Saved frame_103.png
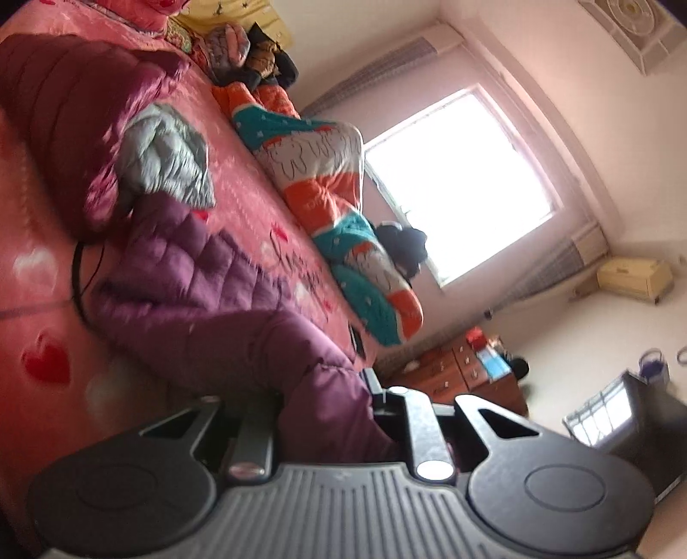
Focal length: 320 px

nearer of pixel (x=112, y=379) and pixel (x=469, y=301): pixel (x=112, y=379)
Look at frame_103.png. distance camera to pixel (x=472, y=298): 233 centimetres
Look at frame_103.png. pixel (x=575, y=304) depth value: 203 centimetres
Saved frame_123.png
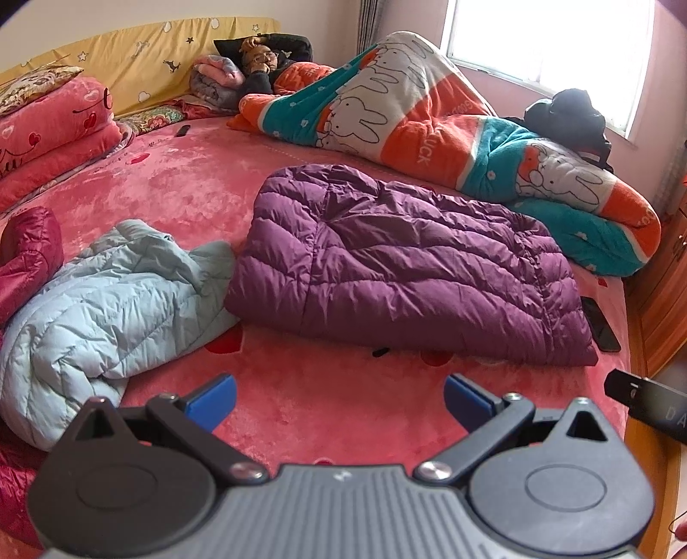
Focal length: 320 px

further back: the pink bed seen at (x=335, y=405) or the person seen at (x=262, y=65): the person
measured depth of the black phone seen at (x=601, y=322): 41 centimetres
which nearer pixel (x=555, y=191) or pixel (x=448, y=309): pixel (x=448, y=309)
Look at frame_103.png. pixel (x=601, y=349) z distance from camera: 142 centimetres
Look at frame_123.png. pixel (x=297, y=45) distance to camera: 114 centimetres
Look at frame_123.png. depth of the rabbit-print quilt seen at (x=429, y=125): 70 centimetres
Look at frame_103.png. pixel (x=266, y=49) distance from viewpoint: 132 centimetres
